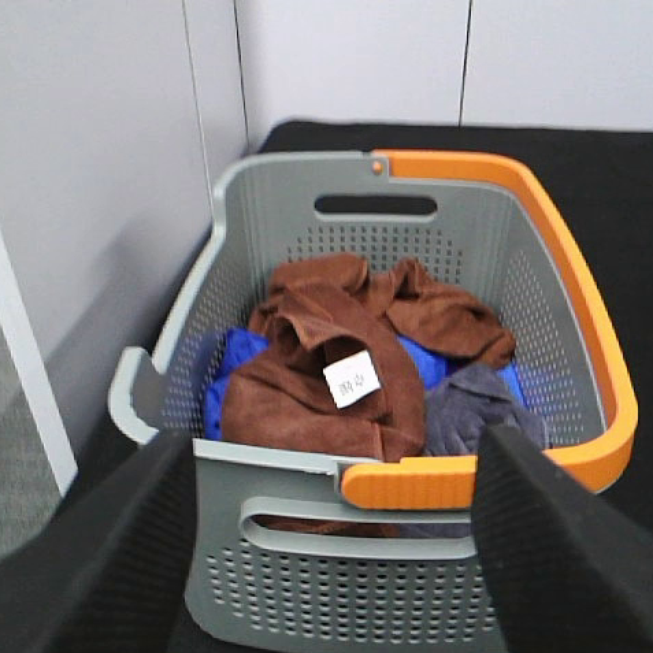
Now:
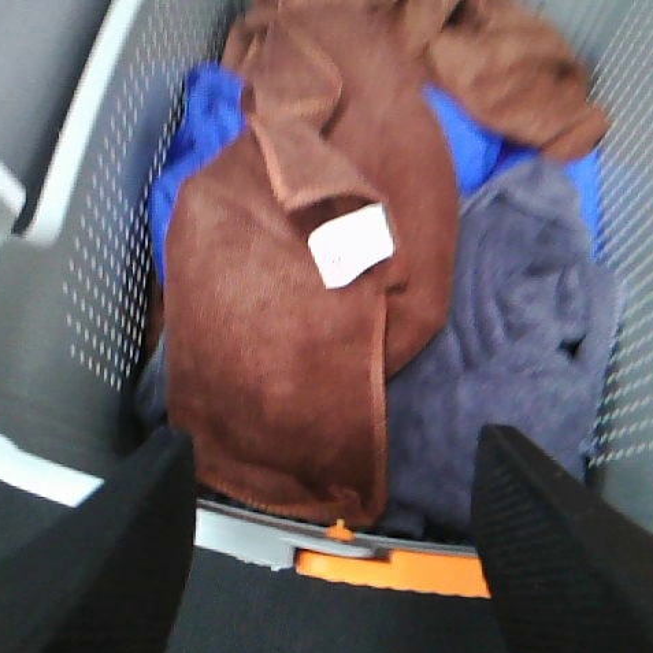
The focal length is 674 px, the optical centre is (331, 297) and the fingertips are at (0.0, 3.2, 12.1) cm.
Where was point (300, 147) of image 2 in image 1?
[314, 323]
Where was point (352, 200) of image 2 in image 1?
[350, 342]
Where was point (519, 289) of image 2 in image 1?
[473, 427]
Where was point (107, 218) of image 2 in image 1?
[181, 396]
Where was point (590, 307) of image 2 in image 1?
[526, 434]
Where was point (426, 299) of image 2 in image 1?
[408, 429]
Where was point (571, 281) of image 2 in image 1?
[509, 422]
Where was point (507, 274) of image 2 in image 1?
[463, 420]
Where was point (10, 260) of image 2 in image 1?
[146, 365]
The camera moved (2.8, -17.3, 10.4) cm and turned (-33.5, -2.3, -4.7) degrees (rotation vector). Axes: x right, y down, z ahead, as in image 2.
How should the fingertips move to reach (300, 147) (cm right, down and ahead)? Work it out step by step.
In image 1: (314, 323)
Lens distortion: small
Corrected for the turn = (314, 323) rotated by (33.5, 2.3, 4.7) degrees = (357, -113)
Shift in y = -113 - 147 = -260 px
Pixels from centre = -113 - 297 = -410 px
Depth = (focal length * move down - pixels from centre * move ahead) / shift = (674 * (-17.3) - (-410) * 10.4) / (-260) = (-11660.2 - (-4264)) / (-260) = -7396.2 / (-260) = 28.4 cm
Right of the camera = (x - centre x) * depth / focal length = (300 - 331) * 28.4 / 674 = -1.3 cm
Down from the camera = (y - centre y) * depth / focal length = (147 - 297) * 28.4 / 674 = -6.3 cm
From the fingertips = (right, down, depth) - fingertips = (-1.3, -6.3, 28.4) - (0.0, 3.2, 12.1) = (-1.3, -9.5, 16.3) cm
Between the fingers? no
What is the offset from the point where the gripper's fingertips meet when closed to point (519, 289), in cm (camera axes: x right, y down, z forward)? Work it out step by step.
In image 1: (473, 427)
Lens distortion: small
Corrected for the turn = (473, 427) rotated by (33.5, 2.3, 4.7) degrees = (517, 30)
Shift in y = 30 - 289 = -259 px
Pixels from centre = 30 - 297 = -267 px
Depth = (focal length * move down - pixels from centre * move ahead) / shift = (674 * (-17.3) - (-267) * 10.4) / (-259) = (-11660.2 - (-2776.8)) / (-259) = -8883.4 / (-259) = 34.3 cm
Right of the camera = (x - centre x) * depth / focal length = (519 - 331) * 34.3 / 674 = 9.6 cm
Down from the camera = (y - centre y) * depth / focal length = (289 - 297) * 34.3 / 674 = -0.4 cm
From the fingertips = (right, down, depth) - fingertips = (9.6, -0.4, 34.3) - (0.0, 3.2, 12.1) = (9.6, -3.6, 22.2) cm
Between the fingers? no
